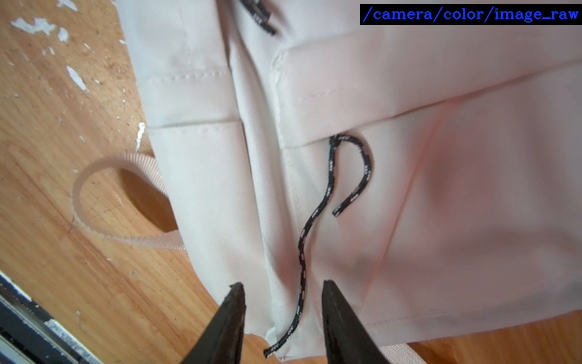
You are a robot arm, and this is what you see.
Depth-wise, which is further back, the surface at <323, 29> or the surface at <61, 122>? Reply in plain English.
Probably the surface at <61, 122>.
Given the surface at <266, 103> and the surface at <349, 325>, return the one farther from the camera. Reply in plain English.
The surface at <266, 103> is further.
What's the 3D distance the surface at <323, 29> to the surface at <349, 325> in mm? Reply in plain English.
Straight line: 107 millimetres.
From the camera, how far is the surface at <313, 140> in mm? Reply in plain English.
I'd say 98 millimetres.
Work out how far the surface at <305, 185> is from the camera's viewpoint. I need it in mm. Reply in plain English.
Approximately 110 millimetres.
